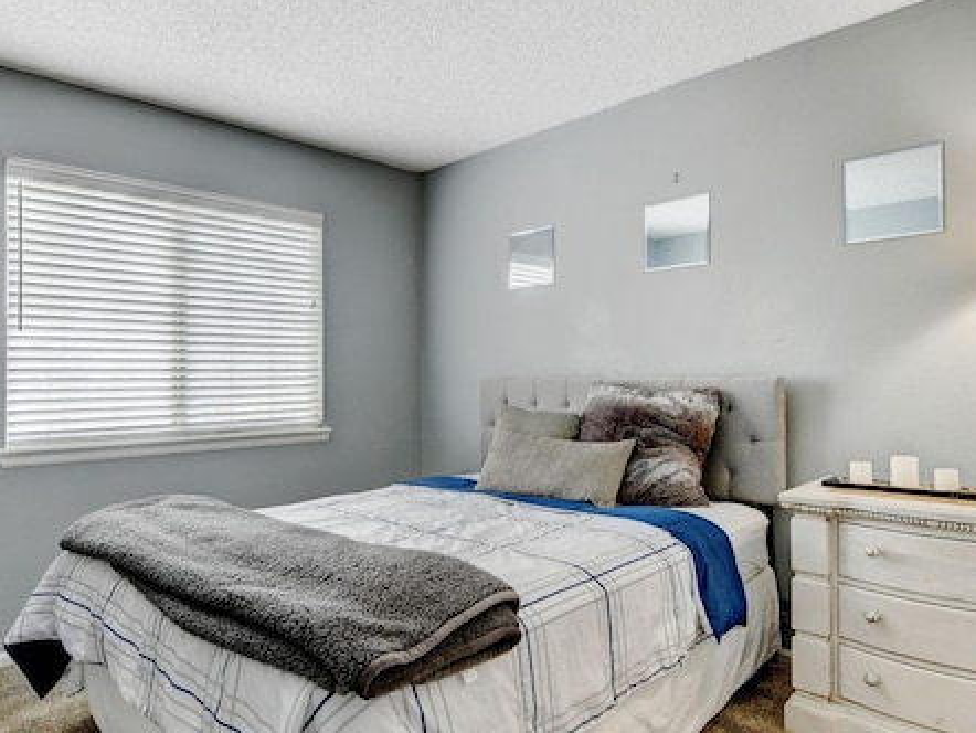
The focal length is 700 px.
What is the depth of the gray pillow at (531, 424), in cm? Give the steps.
Edge pixels: (493, 419), (579, 425)
Real span ≈ 38.1 cm
Apparent span = √((579 - 493)² + (425 - 419)²) = 86 px
Depth = focal length · real span / apparent span = 700 · 38.1 / 86 = 310.1 cm
